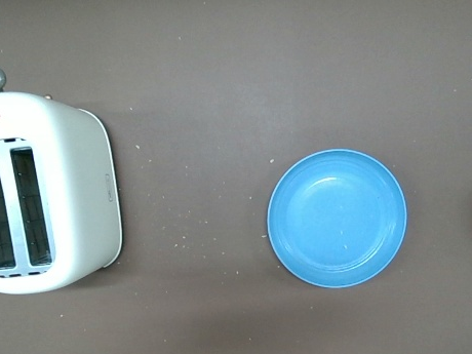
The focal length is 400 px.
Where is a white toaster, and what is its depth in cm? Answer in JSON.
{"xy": [30, 160], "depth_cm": 45.5}
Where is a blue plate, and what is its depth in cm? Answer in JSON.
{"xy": [338, 209], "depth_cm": 58.1}
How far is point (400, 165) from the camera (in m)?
0.58
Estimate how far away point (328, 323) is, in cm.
61.3
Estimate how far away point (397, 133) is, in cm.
57.0
